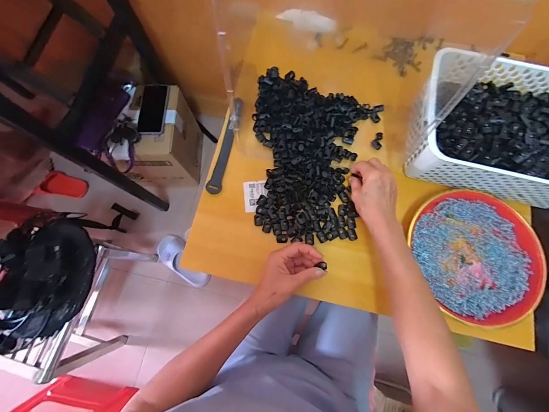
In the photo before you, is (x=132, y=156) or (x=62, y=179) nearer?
(x=132, y=156)

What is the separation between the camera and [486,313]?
405mm

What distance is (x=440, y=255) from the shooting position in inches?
17.01

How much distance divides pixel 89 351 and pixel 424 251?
0.916 meters

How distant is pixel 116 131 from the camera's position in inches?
28.87

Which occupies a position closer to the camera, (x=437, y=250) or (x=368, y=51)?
(x=437, y=250)

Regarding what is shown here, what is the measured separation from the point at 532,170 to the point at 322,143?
33.0 cm

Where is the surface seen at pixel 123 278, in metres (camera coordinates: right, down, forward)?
(-0.561, 0.269, 0.934)

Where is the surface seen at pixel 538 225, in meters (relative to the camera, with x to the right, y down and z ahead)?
(0.813, 0.060, 0.773)

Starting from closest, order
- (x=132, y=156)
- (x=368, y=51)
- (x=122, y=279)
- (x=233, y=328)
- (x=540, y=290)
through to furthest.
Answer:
(x=233, y=328), (x=540, y=290), (x=368, y=51), (x=132, y=156), (x=122, y=279)

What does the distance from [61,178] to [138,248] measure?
0.435 metres

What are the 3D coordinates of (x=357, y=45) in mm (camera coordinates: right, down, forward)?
(184, -357, 556)

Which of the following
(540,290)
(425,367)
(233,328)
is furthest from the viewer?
(540,290)

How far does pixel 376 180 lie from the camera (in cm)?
38.9

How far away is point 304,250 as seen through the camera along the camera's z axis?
1.257 ft

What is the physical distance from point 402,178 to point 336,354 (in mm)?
351

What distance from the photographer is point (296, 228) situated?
45.0 cm

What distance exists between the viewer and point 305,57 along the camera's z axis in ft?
1.789

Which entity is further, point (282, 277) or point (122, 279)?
point (122, 279)

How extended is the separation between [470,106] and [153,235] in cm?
103.4

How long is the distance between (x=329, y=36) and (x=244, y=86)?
0.763 ft

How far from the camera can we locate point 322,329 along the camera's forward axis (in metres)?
0.482

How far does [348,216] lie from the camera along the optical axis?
45.4 cm
